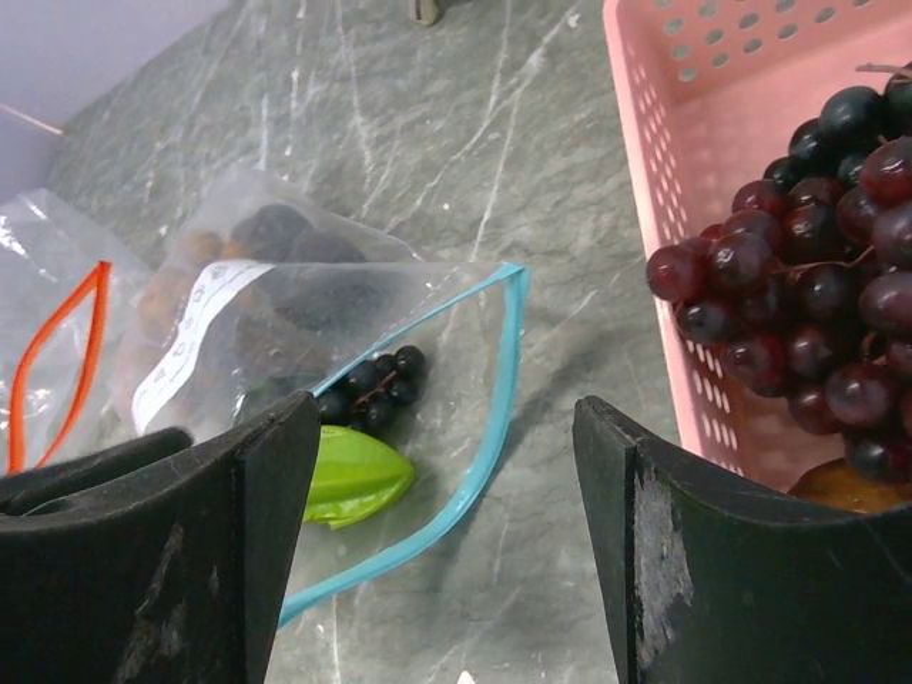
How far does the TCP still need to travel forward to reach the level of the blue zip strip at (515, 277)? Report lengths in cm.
12.3 cm or so.

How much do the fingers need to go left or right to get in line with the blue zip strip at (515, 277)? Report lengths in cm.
Just about 2.7 cm to the right.

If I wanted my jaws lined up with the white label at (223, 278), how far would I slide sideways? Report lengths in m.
For the white label at (223, 278): 0.123 m to the left.

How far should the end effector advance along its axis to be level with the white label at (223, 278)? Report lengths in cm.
I'd say 12.5 cm.

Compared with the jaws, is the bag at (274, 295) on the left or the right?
That's left.

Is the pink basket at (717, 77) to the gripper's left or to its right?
From what I can see, right.

